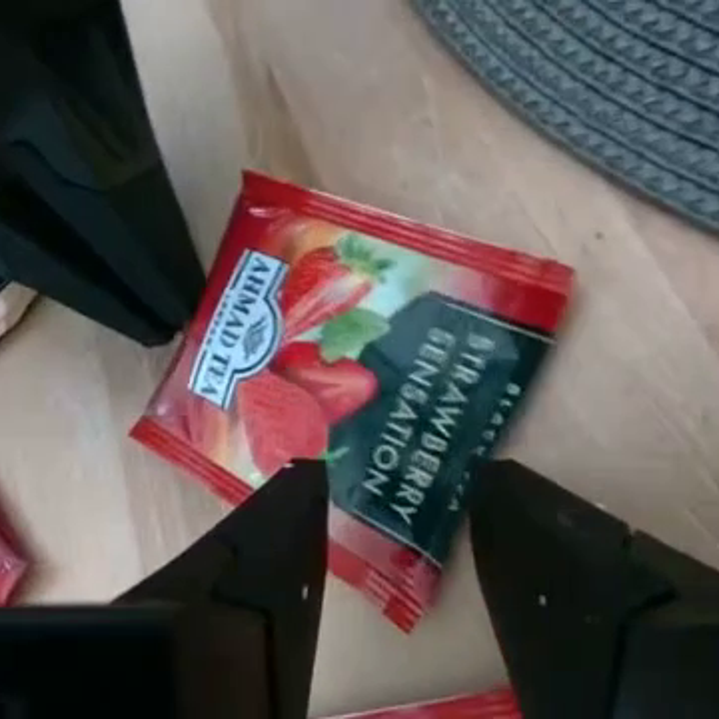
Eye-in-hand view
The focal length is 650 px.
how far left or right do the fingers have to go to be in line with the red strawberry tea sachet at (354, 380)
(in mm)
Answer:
left: 7
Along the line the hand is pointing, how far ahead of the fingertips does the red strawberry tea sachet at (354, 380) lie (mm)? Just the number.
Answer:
18
